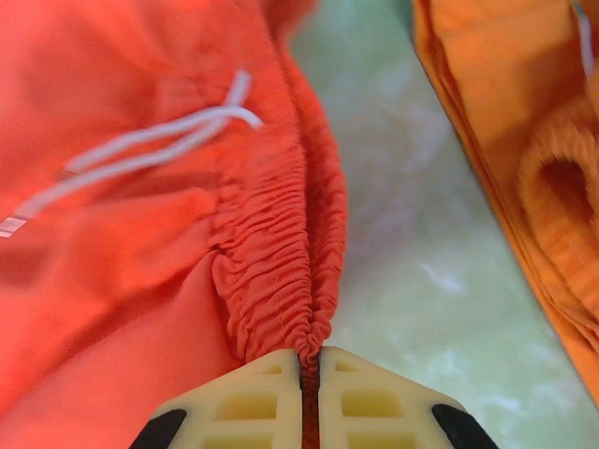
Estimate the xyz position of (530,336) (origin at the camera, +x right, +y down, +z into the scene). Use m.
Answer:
(0.122, 0.059, 0.192)

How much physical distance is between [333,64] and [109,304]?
0.193m

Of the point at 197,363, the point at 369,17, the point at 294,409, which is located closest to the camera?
the point at 294,409

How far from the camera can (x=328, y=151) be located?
178 millimetres

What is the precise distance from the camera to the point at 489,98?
205 millimetres

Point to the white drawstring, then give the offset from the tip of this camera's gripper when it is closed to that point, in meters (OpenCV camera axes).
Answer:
(158, 140), offset (-0.087, -0.086, 0.122)

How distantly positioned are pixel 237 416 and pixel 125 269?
15.0 cm

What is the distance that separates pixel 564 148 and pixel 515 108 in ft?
0.142

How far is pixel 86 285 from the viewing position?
191mm

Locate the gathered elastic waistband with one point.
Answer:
[281,271]

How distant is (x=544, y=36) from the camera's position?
205mm

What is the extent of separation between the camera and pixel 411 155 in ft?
0.709

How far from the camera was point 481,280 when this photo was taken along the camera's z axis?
0.200m

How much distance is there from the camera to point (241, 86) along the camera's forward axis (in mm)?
205

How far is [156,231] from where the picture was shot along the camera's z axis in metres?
0.199

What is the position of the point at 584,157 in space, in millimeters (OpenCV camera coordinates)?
(130, -31, 166)

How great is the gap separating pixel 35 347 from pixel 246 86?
177 millimetres

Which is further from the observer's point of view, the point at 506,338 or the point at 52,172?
the point at 52,172

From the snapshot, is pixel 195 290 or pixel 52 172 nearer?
pixel 195 290
